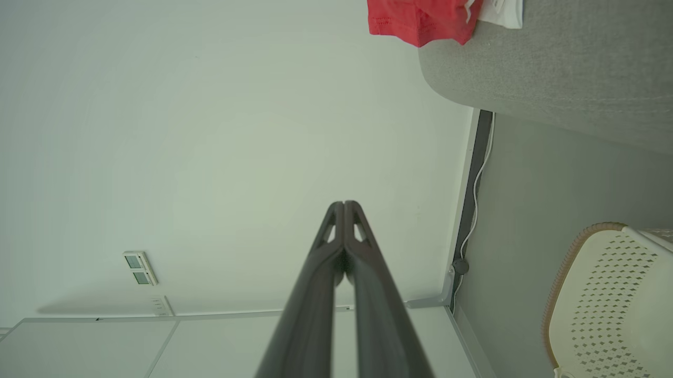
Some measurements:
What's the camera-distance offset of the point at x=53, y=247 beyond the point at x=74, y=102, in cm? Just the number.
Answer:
19.2
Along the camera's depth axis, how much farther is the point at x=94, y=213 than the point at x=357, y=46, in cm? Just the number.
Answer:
12.0
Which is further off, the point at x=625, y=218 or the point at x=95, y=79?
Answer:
point at x=95, y=79
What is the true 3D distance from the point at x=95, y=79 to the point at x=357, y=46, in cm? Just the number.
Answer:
67.4
